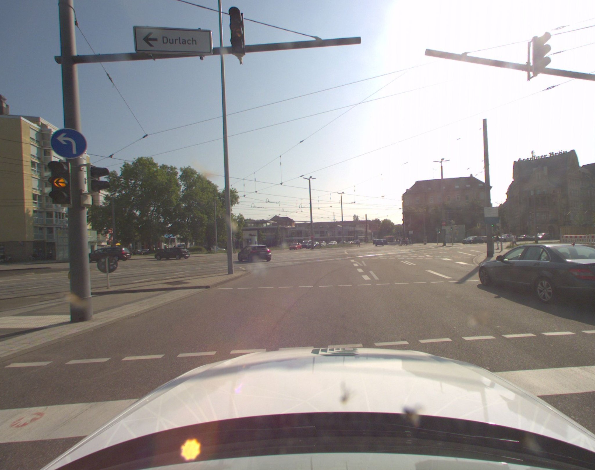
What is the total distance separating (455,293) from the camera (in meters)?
7.62

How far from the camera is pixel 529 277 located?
21.4 feet

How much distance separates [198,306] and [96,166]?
12.0 feet

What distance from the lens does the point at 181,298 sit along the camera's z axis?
8.33 m

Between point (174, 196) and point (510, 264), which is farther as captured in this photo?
point (174, 196)

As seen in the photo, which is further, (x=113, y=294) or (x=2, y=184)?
(x=2, y=184)

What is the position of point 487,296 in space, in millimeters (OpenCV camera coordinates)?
(5045, 1615, 6870)

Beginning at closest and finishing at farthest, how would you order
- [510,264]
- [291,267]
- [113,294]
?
[510,264]
[113,294]
[291,267]

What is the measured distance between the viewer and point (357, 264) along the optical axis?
18.1 m

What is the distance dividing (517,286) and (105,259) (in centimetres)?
4058

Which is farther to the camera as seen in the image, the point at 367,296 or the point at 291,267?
the point at 291,267

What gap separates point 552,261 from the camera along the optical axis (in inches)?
233

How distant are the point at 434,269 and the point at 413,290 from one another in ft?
22.4

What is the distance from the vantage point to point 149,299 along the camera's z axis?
8.34 meters

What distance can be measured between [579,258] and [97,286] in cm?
1553

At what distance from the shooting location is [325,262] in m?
19.9

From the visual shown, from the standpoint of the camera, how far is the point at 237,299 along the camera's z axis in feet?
26.3

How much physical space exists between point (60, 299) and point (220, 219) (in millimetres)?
64629

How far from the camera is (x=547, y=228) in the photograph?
69540 mm

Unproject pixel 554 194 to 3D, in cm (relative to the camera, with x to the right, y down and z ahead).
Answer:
(7230, -1125, 7133)

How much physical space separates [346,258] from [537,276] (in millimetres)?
16253

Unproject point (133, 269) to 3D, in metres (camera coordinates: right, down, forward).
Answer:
(-11.25, 2.44, 21.31)

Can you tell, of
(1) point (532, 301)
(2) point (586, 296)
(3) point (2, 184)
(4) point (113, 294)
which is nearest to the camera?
(2) point (586, 296)
